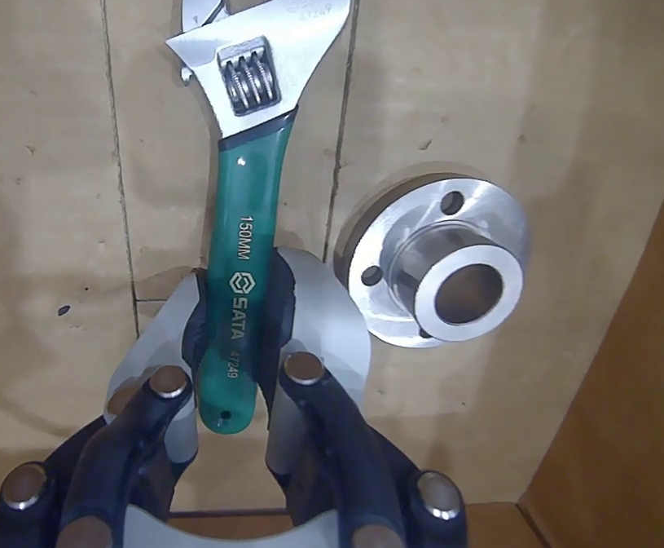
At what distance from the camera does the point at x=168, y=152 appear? 11.6cm.
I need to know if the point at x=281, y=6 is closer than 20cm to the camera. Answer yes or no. Yes.
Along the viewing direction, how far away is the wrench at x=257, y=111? 10.9cm.
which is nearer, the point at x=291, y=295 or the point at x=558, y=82 The point at x=291, y=295.
